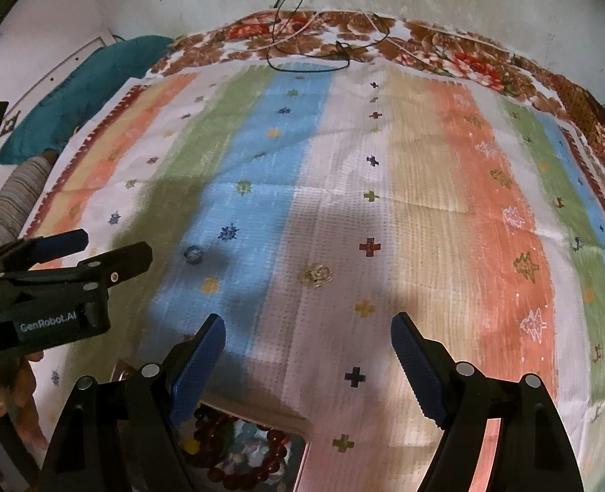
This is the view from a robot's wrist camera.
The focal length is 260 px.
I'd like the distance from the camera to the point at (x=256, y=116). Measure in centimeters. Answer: Approximately 36.6 cm
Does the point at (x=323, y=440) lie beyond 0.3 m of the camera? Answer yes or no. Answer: No
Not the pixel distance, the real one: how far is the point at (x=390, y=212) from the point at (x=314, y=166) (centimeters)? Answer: Approximately 10.3 cm
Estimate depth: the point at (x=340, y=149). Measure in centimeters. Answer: Approximately 30.2 cm
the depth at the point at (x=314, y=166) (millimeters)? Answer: Approximately 292 mm
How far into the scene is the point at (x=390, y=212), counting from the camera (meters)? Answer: Approximately 0.250 m
